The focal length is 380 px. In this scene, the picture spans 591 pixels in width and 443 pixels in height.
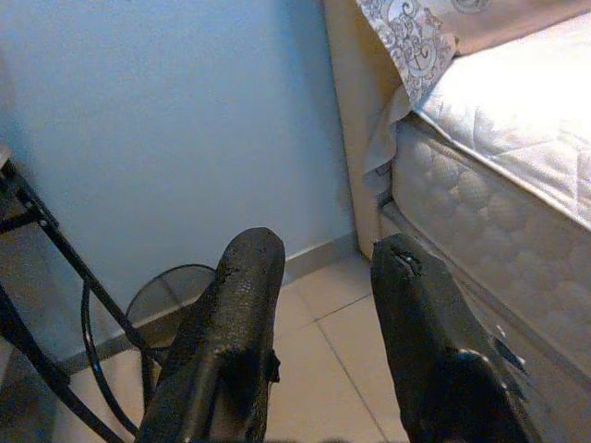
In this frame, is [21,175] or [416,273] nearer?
[416,273]

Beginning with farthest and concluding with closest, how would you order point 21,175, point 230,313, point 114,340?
point 114,340 > point 21,175 > point 230,313

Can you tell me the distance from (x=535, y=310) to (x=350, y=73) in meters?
0.567

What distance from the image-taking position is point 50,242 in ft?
2.758

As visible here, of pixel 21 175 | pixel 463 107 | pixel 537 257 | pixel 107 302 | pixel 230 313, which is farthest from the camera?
pixel 107 302

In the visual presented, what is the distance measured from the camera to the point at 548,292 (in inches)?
22.49

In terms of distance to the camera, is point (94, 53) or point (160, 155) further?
point (160, 155)

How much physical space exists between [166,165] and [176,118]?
108 millimetres

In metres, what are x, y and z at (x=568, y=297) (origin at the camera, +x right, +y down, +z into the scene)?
(0.386, 0.108, 0.542)

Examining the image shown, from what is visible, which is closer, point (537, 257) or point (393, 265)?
point (393, 265)

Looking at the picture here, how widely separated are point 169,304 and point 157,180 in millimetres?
358

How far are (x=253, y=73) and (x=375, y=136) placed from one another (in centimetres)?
30.0

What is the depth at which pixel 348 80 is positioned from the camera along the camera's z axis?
0.819 m

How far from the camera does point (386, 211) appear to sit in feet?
3.113

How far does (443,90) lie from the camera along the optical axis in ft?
2.287

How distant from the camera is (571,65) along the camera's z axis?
65.7 centimetres

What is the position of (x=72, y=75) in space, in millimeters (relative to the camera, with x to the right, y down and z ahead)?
(-429, -279, 715)

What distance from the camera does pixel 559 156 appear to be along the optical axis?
0.518 meters

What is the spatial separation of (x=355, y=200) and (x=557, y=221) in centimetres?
57.9

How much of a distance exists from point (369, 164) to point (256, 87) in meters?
0.308

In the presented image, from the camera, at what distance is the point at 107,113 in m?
0.766

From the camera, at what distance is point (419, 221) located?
83.0 cm

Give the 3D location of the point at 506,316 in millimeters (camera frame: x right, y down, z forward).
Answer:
(377, 171, 688)
